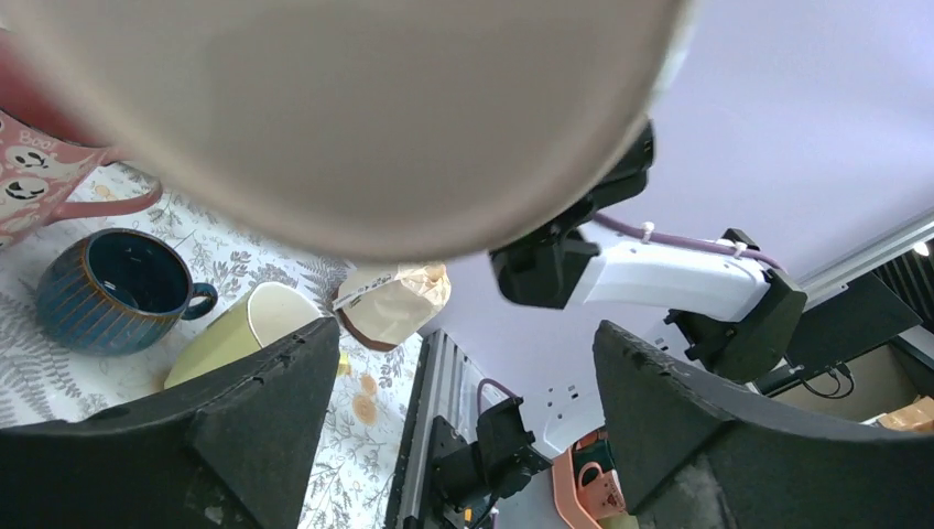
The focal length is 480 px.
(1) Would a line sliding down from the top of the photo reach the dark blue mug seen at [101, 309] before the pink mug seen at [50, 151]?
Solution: No
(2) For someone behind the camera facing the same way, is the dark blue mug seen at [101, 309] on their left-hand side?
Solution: Yes
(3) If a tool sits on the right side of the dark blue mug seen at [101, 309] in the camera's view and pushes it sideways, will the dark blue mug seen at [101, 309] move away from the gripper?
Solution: Yes
